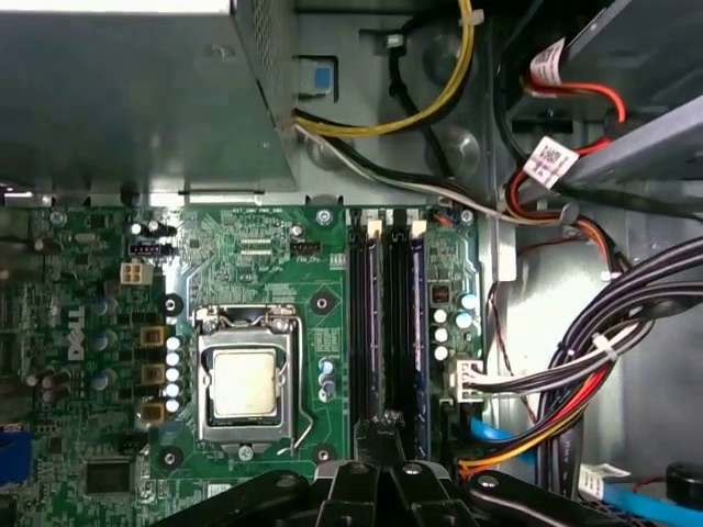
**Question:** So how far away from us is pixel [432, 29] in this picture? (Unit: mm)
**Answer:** 239

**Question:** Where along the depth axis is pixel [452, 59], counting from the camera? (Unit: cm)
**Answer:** 23.9

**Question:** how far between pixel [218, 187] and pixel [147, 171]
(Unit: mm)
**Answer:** 38

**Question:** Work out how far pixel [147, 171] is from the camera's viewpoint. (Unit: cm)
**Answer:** 18.8

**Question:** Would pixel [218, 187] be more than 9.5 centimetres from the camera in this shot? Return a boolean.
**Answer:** true

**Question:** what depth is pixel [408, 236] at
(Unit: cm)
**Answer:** 21.1

